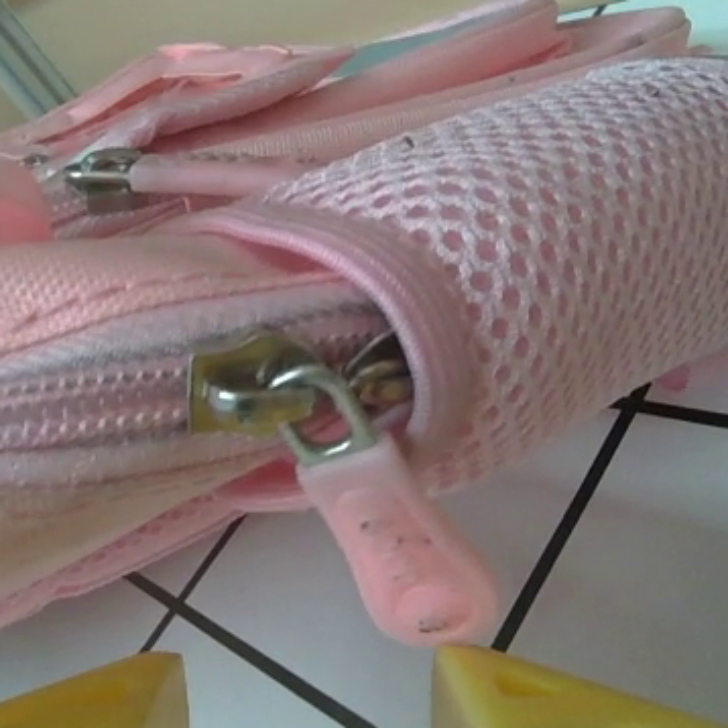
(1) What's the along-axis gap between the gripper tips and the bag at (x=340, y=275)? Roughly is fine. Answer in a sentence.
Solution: The approach-axis offset between the TCP and the bag at (x=340, y=275) is 0.03 metres.
